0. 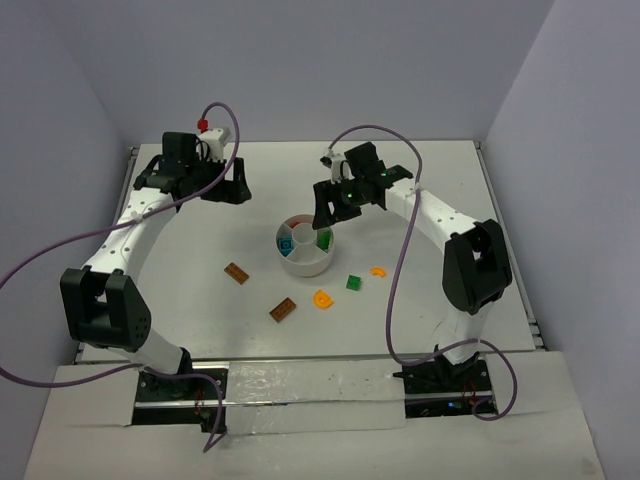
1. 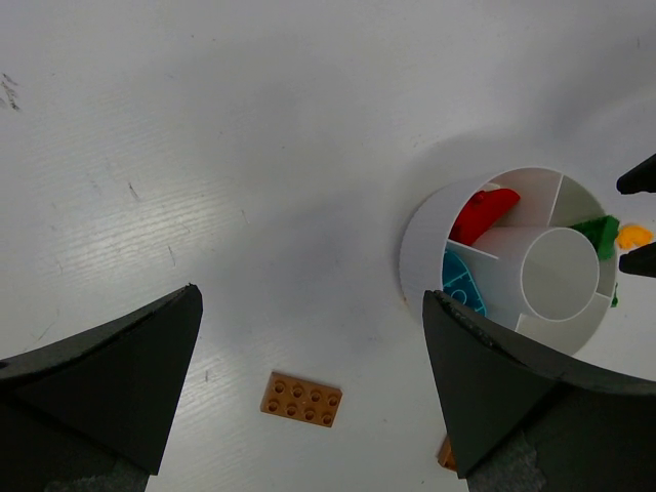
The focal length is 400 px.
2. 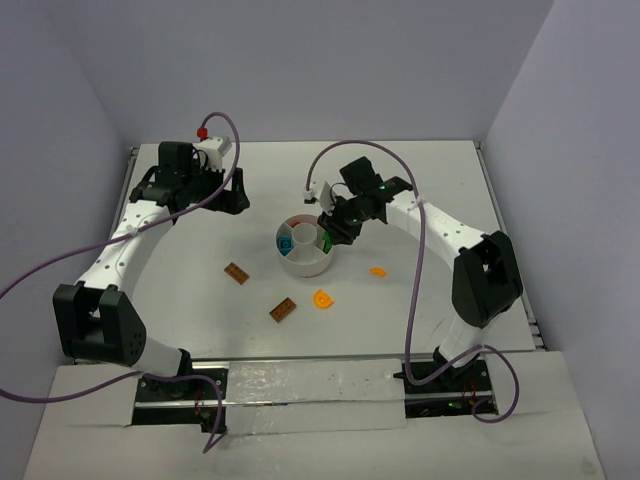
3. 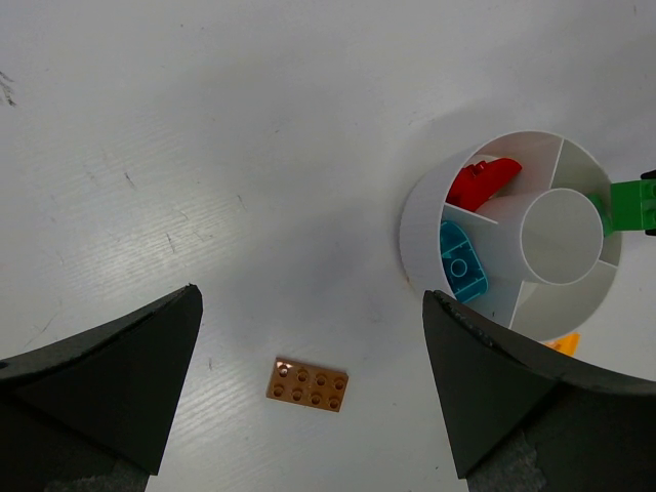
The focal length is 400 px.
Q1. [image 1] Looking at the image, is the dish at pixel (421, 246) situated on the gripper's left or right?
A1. right

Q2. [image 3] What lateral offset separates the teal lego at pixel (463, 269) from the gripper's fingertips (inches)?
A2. right by 4.1in

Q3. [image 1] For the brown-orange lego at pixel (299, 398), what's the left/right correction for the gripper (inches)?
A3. left by 0.7in

